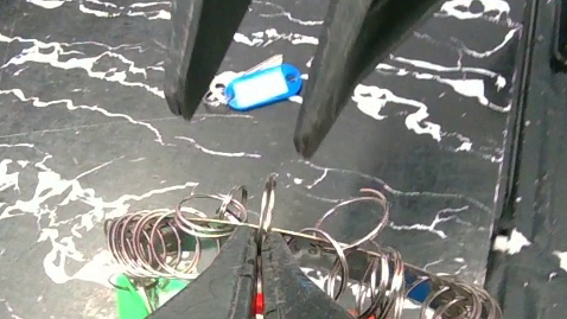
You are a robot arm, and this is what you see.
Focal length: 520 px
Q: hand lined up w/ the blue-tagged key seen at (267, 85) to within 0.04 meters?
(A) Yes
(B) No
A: B
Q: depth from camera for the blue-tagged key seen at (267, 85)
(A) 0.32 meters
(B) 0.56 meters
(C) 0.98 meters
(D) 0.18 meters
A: A
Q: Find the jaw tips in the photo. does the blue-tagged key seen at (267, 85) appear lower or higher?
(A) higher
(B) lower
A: A
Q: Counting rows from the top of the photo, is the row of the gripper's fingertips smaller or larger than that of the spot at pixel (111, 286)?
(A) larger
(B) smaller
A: B
